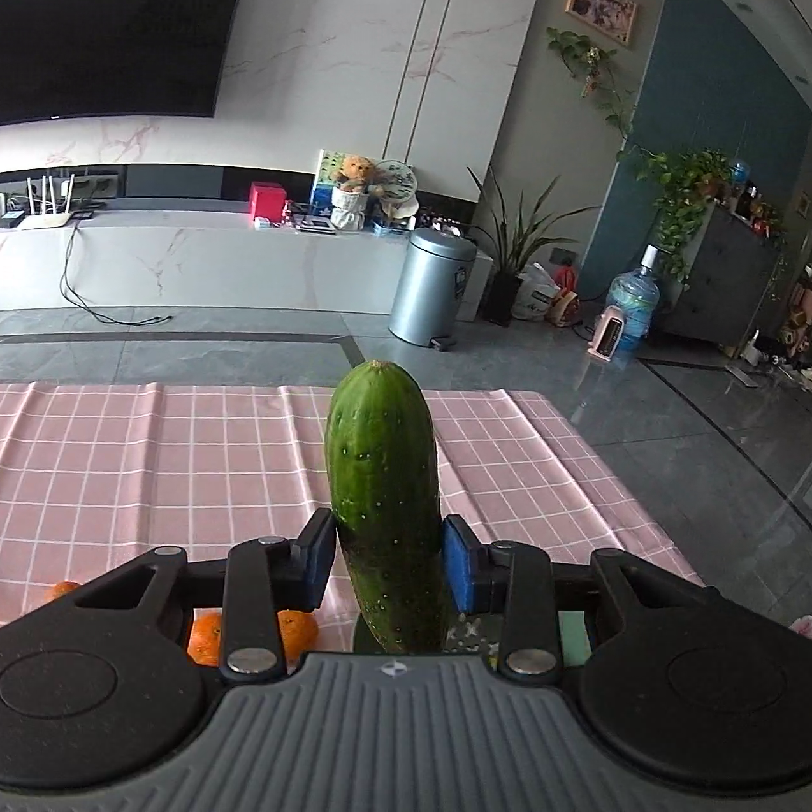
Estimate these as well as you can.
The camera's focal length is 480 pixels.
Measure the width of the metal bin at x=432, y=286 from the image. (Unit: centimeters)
Around 23.8 cm, I'd say.
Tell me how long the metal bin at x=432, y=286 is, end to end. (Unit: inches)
That's around 16.5 in.
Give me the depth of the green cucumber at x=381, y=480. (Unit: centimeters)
I'd say 12.4 cm.
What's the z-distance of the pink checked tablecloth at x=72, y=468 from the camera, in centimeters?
40.6 cm.
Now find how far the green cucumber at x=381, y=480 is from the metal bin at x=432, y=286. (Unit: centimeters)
155.5 cm
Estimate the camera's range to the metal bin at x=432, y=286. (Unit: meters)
About 1.608 m.
